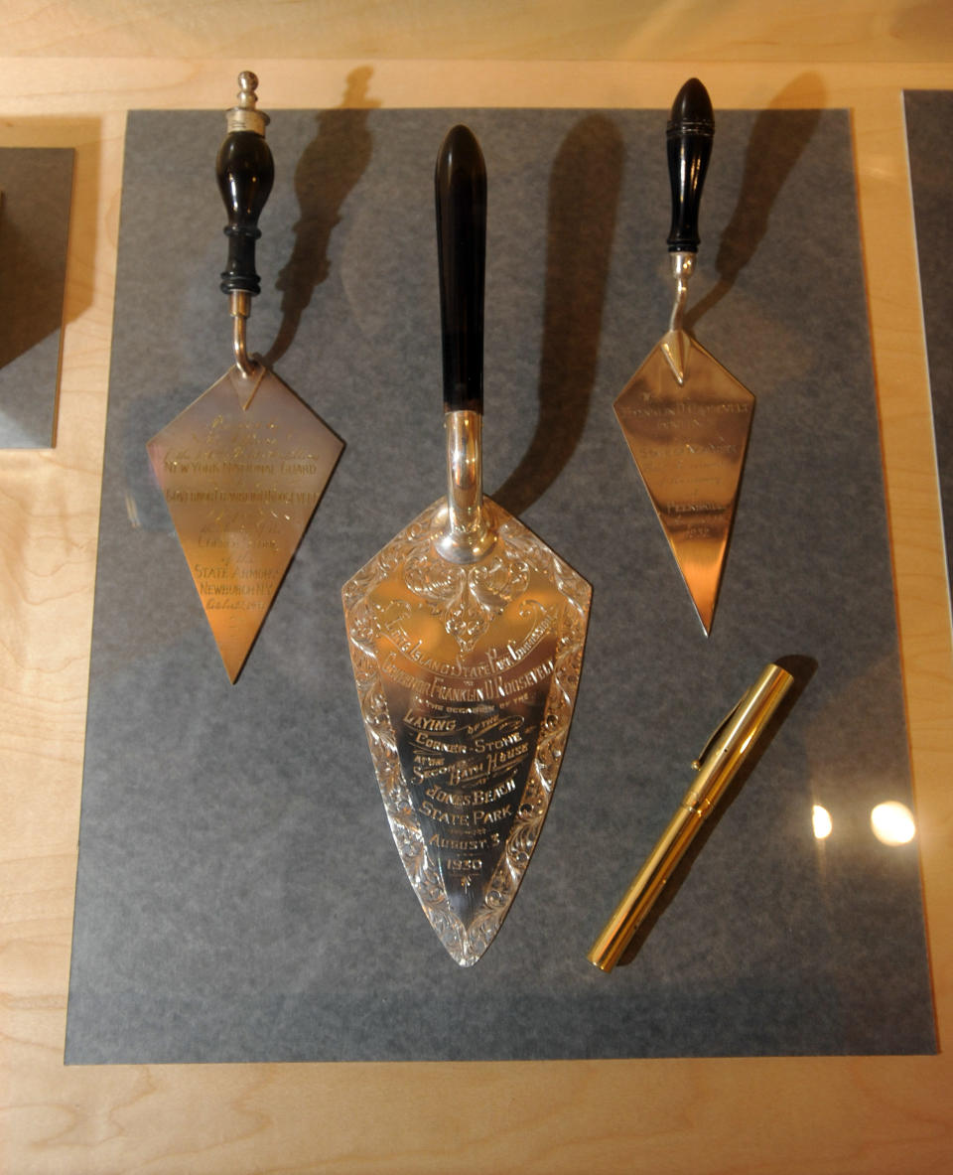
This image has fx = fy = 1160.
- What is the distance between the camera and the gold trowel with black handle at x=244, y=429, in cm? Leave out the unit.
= 48.2
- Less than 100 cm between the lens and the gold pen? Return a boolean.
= True
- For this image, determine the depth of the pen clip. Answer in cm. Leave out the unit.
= 45.3
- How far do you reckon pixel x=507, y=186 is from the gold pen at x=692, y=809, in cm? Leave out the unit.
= 27.3
